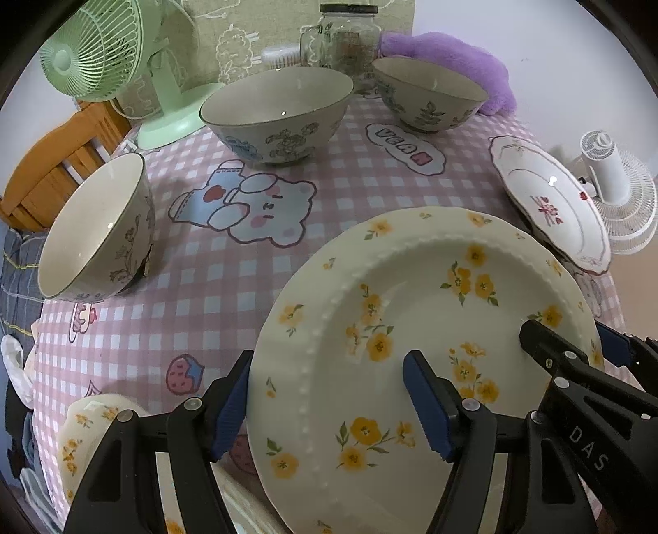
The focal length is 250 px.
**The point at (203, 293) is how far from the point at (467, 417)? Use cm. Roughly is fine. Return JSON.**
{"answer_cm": 16}

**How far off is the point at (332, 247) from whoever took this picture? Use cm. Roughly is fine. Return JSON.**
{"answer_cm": 12}

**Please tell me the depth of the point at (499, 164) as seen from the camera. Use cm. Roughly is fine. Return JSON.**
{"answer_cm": 17}

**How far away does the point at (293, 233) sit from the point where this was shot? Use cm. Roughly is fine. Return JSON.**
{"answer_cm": 17}

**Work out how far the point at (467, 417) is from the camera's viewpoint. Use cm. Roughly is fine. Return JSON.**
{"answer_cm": 7}

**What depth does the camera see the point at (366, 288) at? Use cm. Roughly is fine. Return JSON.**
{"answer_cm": 12}

